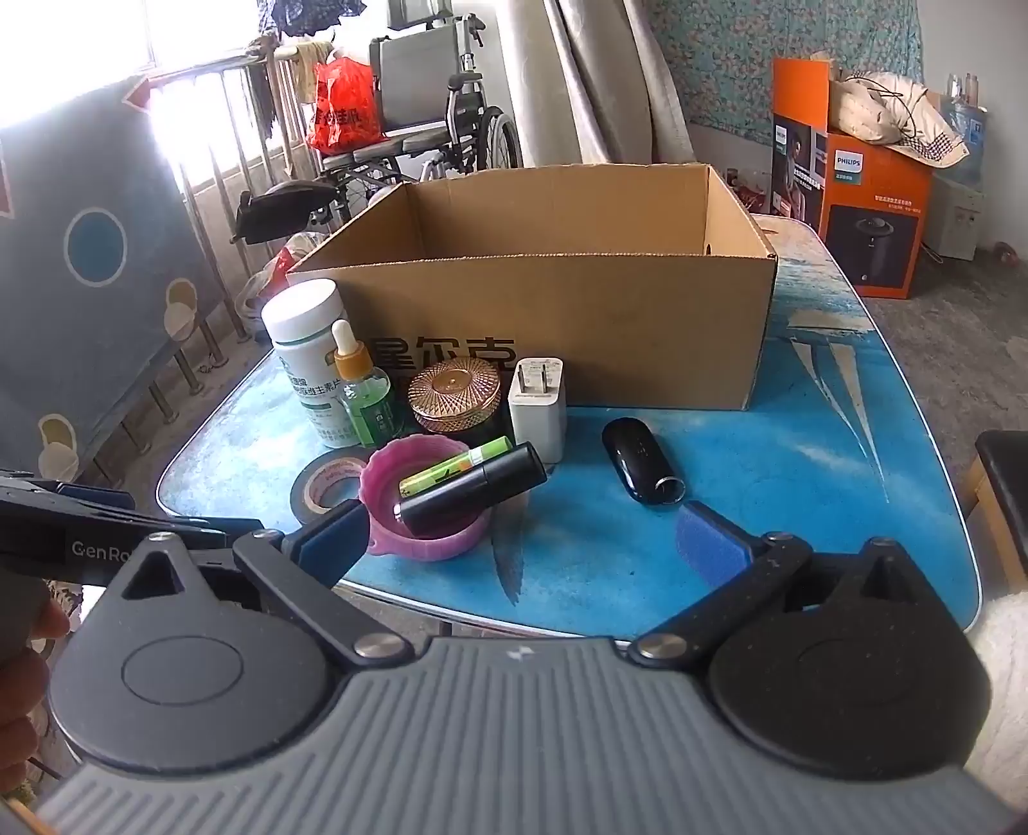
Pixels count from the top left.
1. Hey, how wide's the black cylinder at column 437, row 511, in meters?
0.022
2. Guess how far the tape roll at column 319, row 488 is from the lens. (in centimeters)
28.7
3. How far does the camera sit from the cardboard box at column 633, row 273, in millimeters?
254
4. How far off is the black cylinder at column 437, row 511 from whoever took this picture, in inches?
9.4
